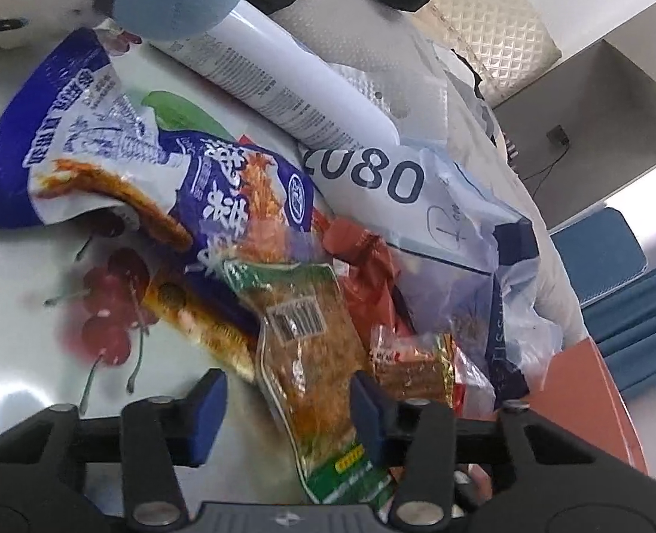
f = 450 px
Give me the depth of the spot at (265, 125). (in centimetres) ~29.9 cm.
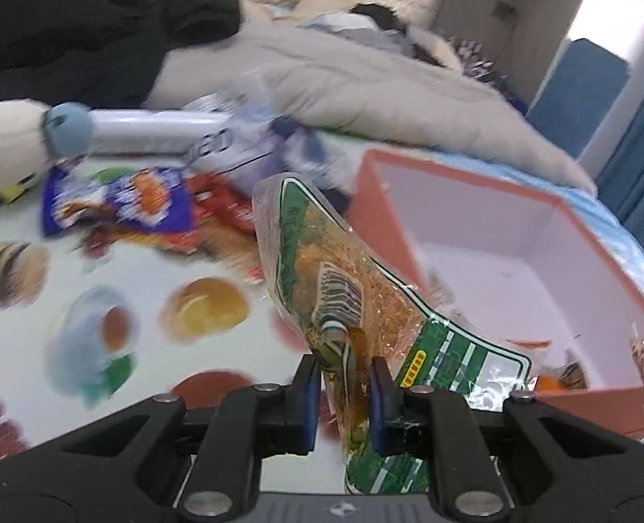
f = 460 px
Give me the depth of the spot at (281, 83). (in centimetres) ~74.5 cm.
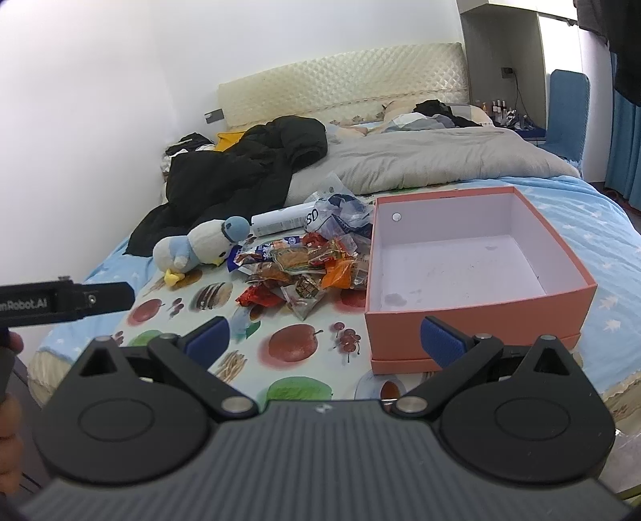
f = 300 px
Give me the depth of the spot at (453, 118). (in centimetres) ~138.6 cm.
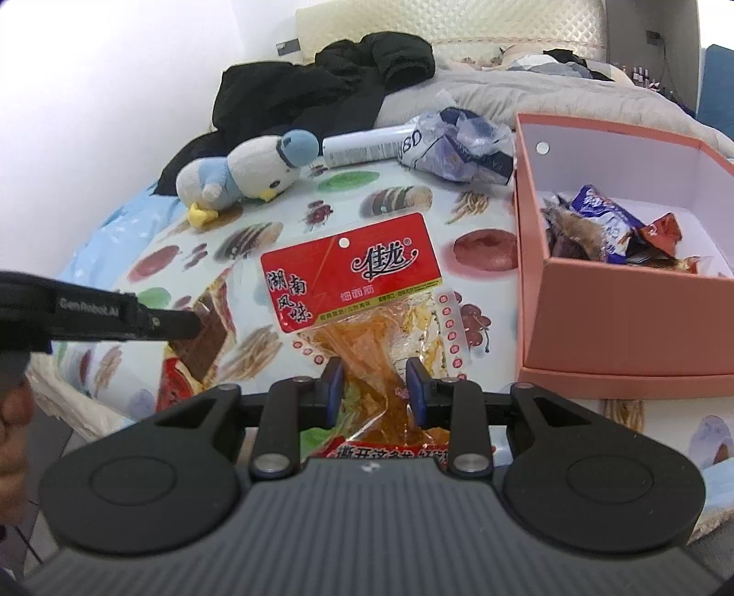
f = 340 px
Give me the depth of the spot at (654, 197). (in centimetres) ~35.7 cm.
